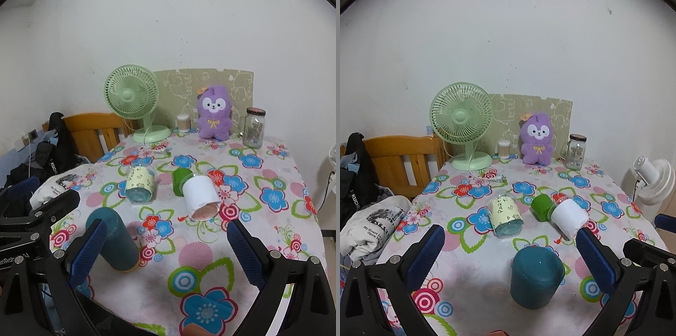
Prompt: Say whether the white cup at x=569, y=218 sits closer to the lens than the green fan at x=462, y=124 does. Write 1 for yes and 0 for no.
Response: 1

Prompt: Find the distance between the pale yellow cup at x=506, y=216 and the camera. (in centimetres)
Response: approx. 29.1 cm

Prompt: What's the depth to the green cup at x=541, y=210, in centimetres?
Response: approx. 34.2 cm

Prompt: Need depth of the dark teal cup at x=536, y=276 from the camera. (in centimetres)
Response: approx. 13.5 cm

Prompt: Work out how far the wooden chair at x=404, y=160 is from the camera's viewpoint. (in centimetres)
Response: approx. 74.2 cm

Prompt: Which one is farther, camera-wise: pixel x=592, y=194 or pixel x=377, y=193?
Response: pixel x=377, y=193

Prompt: Can you tell how far pixel x=546, y=236 is from the camera, in centimetres?
Response: approx. 31.4 cm

Prompt: For pixel x=563, y=172 and pixel x=571, y=287, whose distance to the camera is larger?
Response: pixel x=563, y=172

